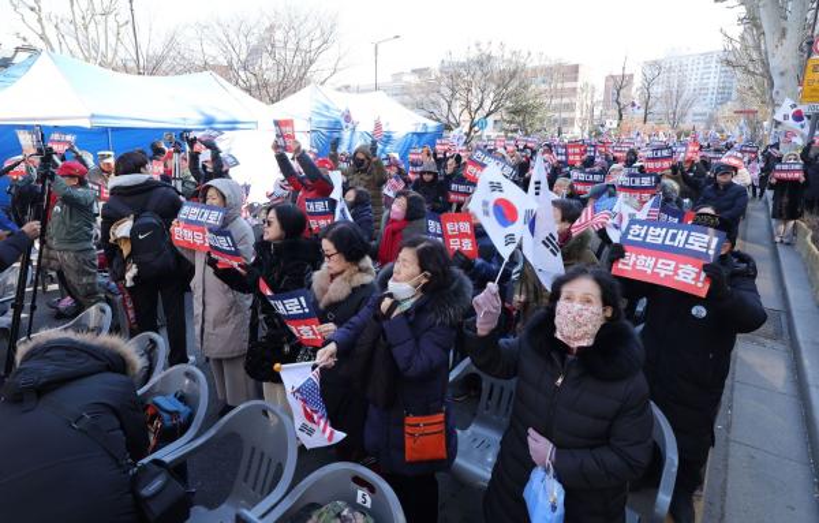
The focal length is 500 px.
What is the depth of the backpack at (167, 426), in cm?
276.4
